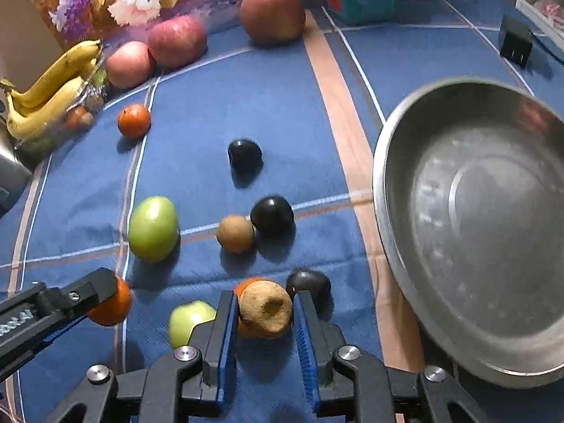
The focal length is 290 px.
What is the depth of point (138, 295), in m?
0.213
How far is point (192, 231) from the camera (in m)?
0.222
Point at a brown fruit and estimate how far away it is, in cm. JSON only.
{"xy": [265, 309], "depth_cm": 11.7}
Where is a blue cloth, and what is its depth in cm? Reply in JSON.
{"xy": [264, 91], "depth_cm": 26.1}
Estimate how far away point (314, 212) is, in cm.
20.0
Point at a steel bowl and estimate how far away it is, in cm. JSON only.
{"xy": [498, 232], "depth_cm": 15.5}
